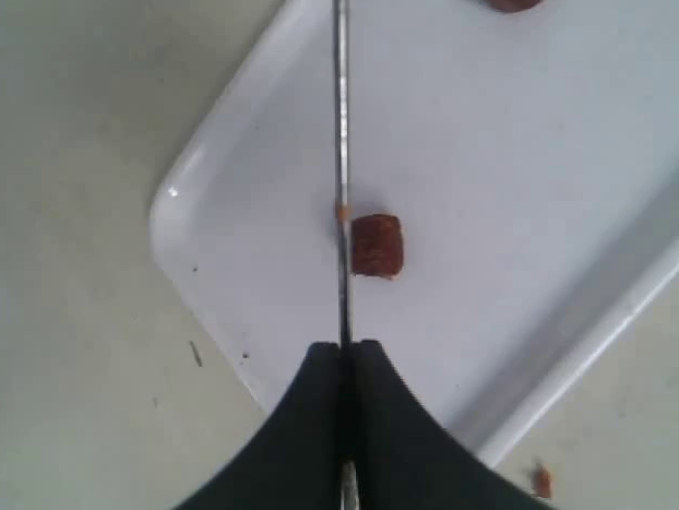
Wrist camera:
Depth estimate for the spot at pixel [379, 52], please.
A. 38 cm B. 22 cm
B
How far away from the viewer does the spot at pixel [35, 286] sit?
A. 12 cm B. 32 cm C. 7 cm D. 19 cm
B
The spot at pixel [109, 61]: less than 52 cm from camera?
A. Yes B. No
A
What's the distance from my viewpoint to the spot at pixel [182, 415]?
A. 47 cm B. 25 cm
B
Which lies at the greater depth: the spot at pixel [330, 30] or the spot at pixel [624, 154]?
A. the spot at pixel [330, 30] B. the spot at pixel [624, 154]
A
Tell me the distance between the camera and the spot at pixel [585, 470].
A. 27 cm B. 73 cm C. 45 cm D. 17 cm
D
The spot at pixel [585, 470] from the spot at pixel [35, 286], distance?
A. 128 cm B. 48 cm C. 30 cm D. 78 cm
C
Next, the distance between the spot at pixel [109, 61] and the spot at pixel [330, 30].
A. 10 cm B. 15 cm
B
